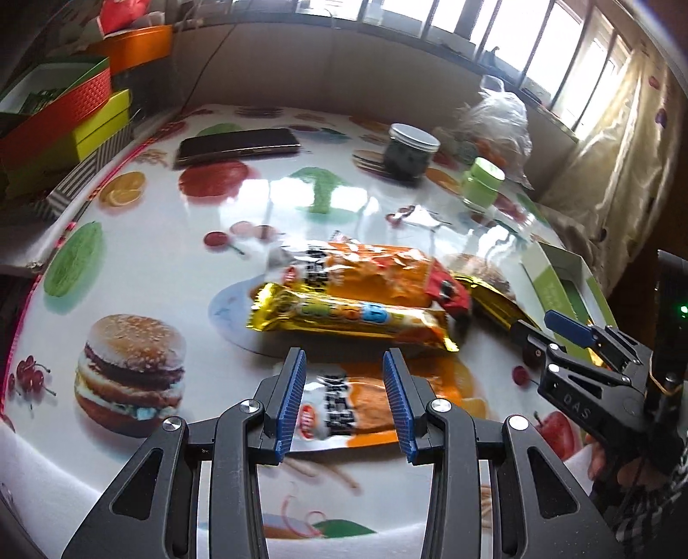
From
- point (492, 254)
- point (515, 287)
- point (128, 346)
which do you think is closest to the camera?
point (128, 346)

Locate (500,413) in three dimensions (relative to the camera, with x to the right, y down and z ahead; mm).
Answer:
(122, 96, 161)

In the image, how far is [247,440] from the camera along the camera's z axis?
0.066m

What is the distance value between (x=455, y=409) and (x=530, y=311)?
0.762 ft

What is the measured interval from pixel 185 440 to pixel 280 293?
10.9cm

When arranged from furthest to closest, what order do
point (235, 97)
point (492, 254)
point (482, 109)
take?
point (235, 97), point (482, 109), point (492, 254)

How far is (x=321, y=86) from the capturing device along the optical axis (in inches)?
16.92

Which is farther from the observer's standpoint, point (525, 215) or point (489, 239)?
point (525, 215)

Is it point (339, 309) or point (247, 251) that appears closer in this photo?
point (339, 309)

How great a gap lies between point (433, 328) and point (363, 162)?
0.853 ft

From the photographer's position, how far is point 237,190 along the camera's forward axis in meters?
0.241

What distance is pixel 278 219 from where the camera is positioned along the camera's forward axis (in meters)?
0.228

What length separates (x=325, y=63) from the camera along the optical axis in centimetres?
39.3

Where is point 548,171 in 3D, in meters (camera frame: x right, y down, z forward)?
(0.631, -0.359, 0.565)

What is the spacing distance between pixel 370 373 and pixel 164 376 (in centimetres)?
12.9

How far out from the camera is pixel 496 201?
1.229 feet

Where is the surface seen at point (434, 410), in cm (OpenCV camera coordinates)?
(2.9, 3.8, 7.3)

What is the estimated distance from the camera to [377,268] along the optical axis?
0.184m

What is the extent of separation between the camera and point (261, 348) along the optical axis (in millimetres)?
157

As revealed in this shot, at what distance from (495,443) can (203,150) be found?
37.0 centimetres

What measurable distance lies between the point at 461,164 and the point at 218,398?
20.76 inches

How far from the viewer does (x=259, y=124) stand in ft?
1.185

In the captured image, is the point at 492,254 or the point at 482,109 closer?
the point at 492,254
